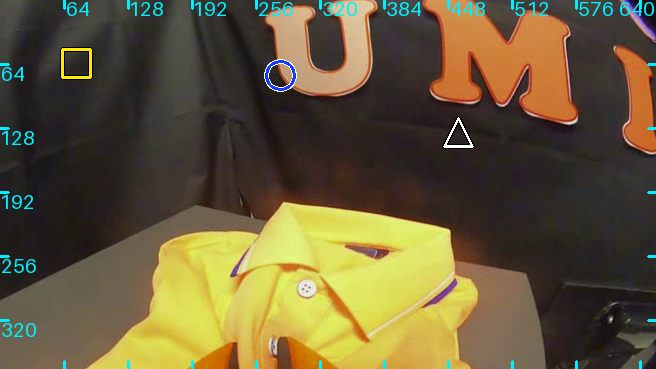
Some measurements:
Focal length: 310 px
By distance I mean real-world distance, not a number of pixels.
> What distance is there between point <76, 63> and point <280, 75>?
approximately 54.6cm
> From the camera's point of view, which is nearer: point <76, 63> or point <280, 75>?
point <76, 63>
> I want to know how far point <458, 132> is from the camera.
approximately 69.1cm
